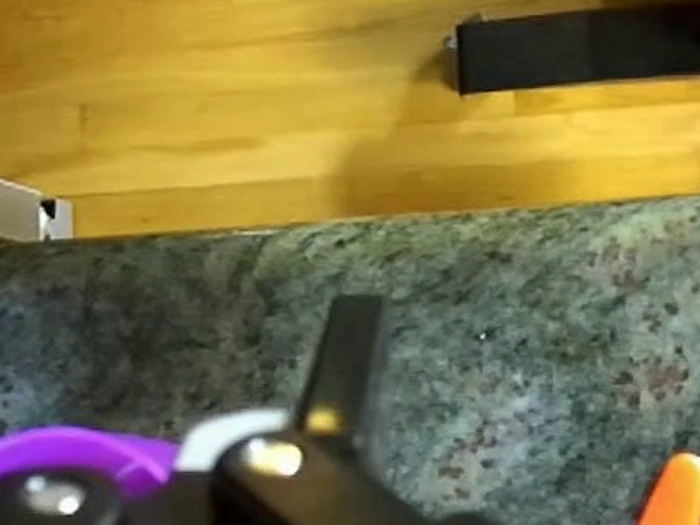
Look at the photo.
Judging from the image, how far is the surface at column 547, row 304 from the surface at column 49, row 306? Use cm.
about 15.9 cm
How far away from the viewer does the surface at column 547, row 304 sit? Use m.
about 0.372 m
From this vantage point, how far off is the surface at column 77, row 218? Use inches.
about 54.6 in
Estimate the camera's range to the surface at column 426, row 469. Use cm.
about 37.5 cm
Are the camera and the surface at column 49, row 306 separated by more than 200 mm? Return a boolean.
true
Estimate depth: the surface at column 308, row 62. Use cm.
about 134.5 cm
